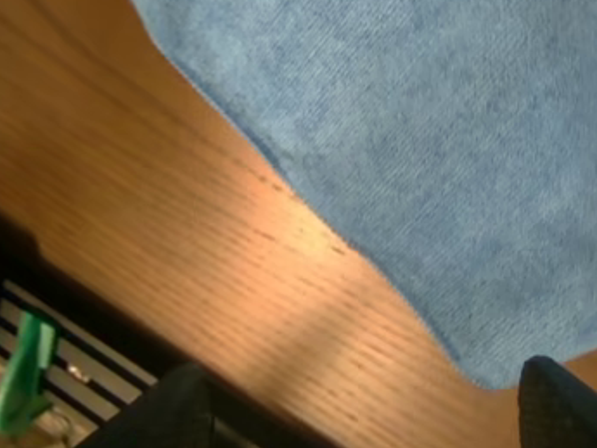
For the gripper to line up with the blue cloth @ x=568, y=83, what vertical move in the gripper's frame is needed in inches? Use signs: + is down.
=> -0.9
How far does the blue cloth sit to either side of the jaws in inches? Count left as positive.
=> -3.1
Looking down the gripper's axis, how far ahead of the tips is the blue cloth in inches?
=> 5.4
